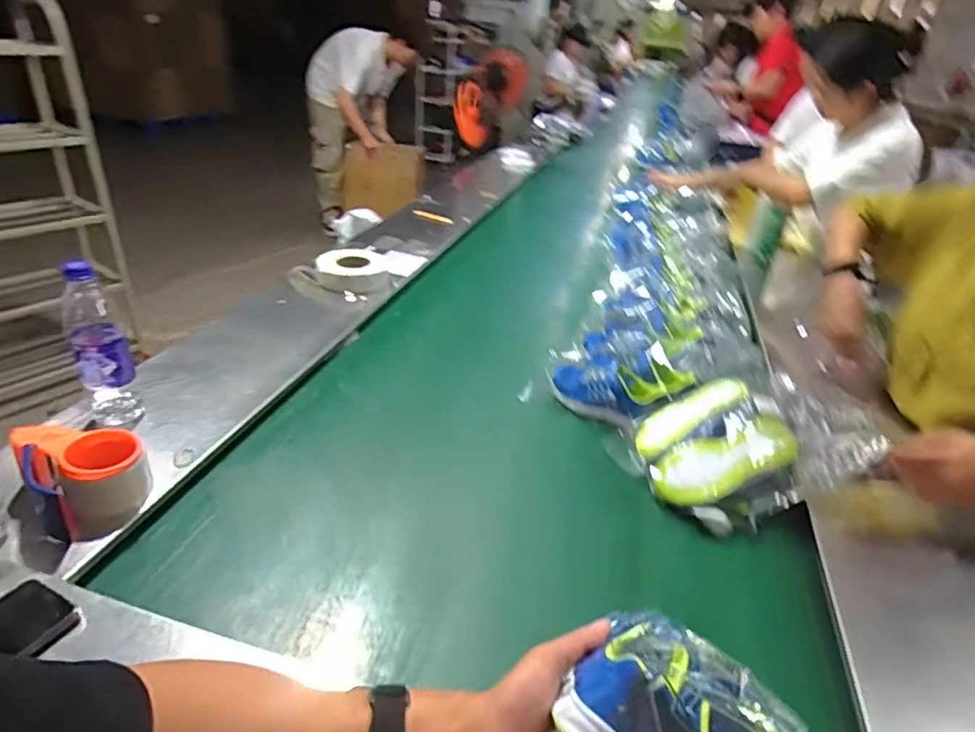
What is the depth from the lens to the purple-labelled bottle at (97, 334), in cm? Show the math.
Edges: (72, 260), (127, 427)
True span across the line of sight ≈ 23.1 cm
Apparent span = √((127 - 72)² + (427 - 260)²) = 176 px
Focal length ≈ 580 px
Depth = focal length · true span / apparent span = 580 · 23.1 / 176 = 76.1 cm
